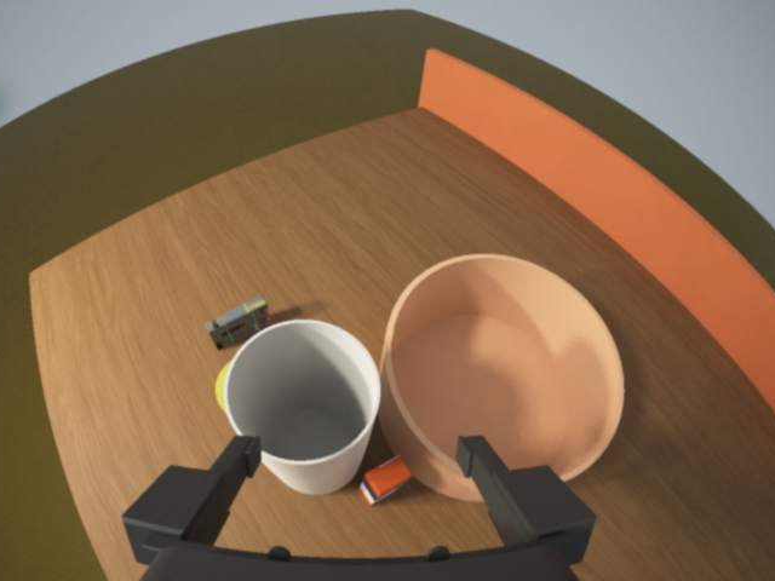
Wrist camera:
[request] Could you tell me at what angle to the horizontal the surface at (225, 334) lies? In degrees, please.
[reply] 90
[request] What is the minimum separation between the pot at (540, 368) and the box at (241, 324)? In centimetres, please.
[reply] 12.1
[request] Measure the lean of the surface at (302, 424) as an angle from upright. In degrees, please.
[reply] 90
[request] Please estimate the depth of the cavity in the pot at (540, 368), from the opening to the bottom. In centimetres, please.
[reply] 9.0
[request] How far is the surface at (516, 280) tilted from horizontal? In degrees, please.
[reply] 89
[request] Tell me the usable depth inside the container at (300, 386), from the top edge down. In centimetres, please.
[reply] 14.8
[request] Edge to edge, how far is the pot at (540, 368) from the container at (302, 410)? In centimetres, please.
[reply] 1.8
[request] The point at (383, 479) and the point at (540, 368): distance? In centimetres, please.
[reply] 23.6
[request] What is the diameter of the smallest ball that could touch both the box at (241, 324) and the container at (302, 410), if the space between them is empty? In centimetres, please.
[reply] 9.6
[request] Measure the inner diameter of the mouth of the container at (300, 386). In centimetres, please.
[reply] 8.1
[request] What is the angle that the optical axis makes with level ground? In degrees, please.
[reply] 52
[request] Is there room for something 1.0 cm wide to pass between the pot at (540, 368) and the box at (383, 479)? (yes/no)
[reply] yes
